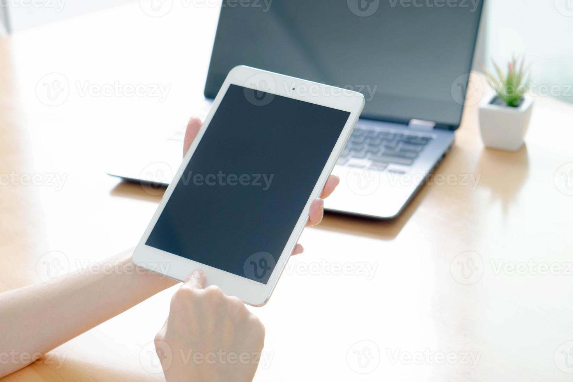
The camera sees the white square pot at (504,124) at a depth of 40.4 inches.
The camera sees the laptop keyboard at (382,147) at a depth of 39.7 inches.
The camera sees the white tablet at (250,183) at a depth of 30.6 inches.
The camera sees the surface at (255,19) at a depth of 43.4 inches.
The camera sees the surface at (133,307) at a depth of 31.4 inches.
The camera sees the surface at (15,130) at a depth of 43.1 inches.
